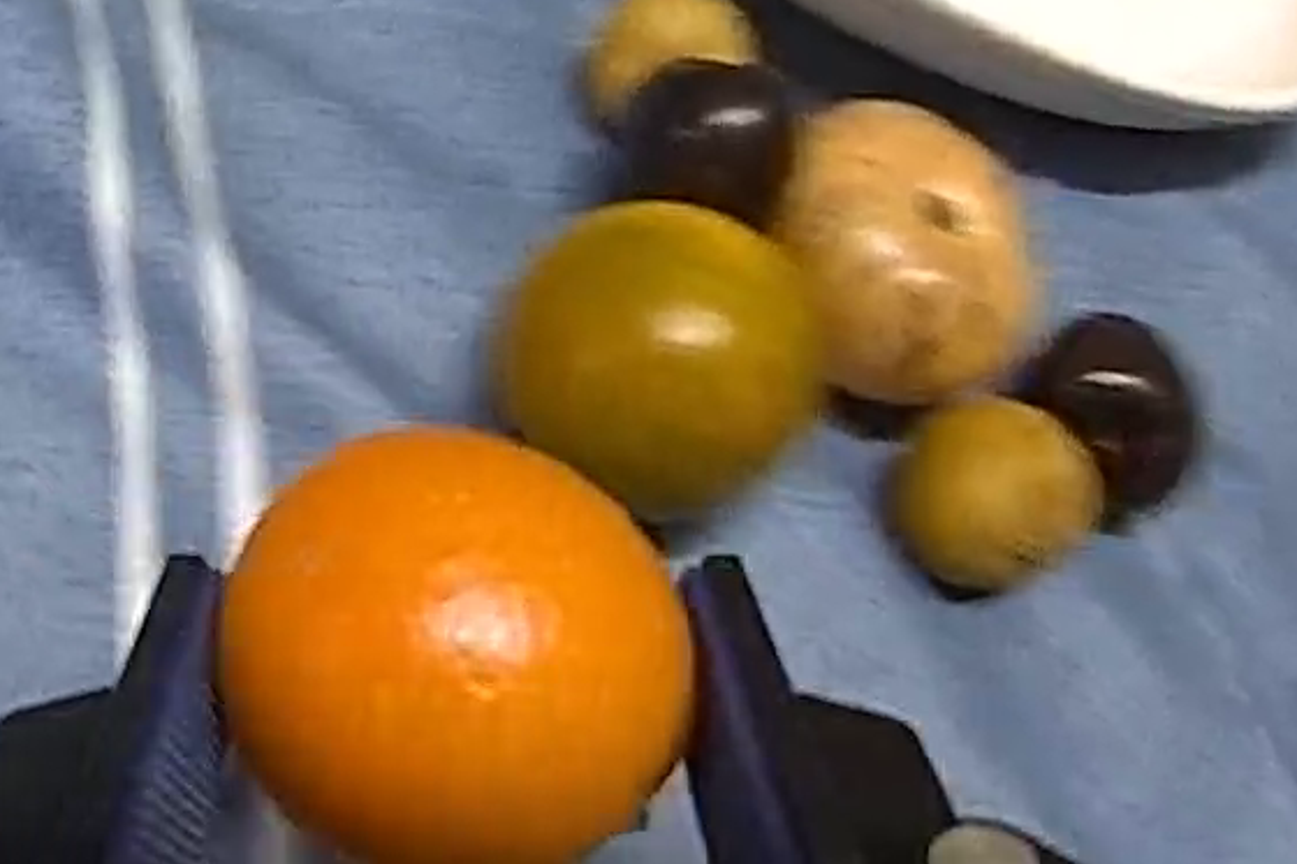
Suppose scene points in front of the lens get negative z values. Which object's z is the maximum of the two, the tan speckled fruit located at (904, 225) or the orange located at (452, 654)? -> the orange
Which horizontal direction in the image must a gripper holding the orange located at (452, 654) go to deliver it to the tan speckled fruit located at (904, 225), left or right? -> right
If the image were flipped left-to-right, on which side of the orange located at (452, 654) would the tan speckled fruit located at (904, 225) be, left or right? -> left
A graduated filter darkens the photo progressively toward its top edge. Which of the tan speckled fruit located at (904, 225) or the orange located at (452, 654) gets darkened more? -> the tan speckled fruit
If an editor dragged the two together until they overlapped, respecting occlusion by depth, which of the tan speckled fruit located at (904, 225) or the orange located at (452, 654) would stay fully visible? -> the orange
